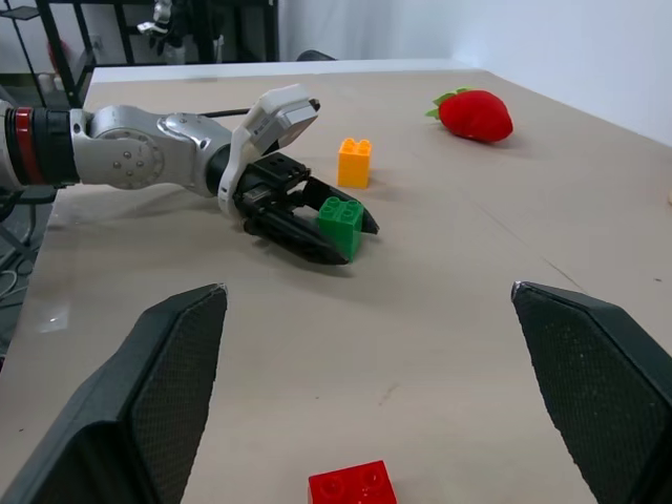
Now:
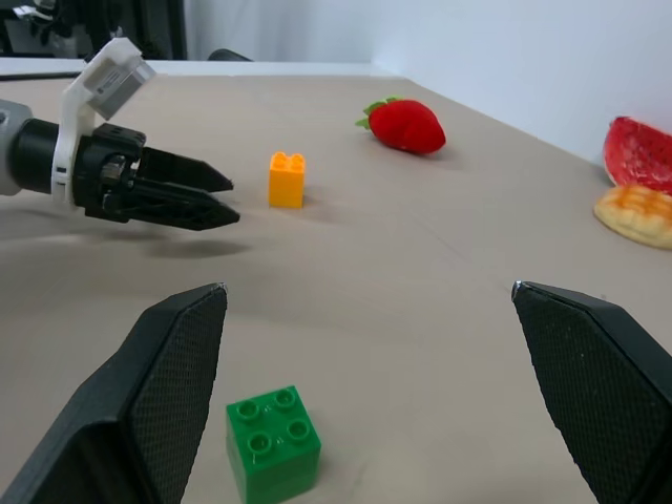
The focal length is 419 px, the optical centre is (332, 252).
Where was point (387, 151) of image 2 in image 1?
[455, 140]
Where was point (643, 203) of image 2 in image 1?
out of view
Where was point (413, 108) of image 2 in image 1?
[481, 99]
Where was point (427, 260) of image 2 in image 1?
[478, 235]
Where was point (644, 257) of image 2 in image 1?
out of view
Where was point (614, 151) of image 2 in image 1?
out of view
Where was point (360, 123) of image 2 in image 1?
[431, 113]
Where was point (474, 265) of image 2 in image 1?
[523, 241]
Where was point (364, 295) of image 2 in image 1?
[413, 260]
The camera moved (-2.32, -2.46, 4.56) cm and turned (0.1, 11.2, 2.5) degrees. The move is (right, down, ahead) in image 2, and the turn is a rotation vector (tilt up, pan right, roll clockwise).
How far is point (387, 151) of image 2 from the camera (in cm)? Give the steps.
Same point in image 1: (455, 140)
Lens distortion: small
With the camera's turn undone = (455, 140) rotated by (-0.1, -11.2, -2.5) degrees = (365, 141)
Parallax in x = 365 - 387 = -22 px
Pixels from centre = 365 - 332 = 33 px
Depth = (focal length · move right - pixels from centre · move ahead) / parallax = (419 · (-2.32) - 33 · 4.56) / (-22) = (-972.08 - 150.48) / (-22) = -1122.56 / (-22) = 51.0 cm
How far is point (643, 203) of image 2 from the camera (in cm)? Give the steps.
Same point in image 1: out of view, so can't triangulate
Depth ≈ 43.0 cm
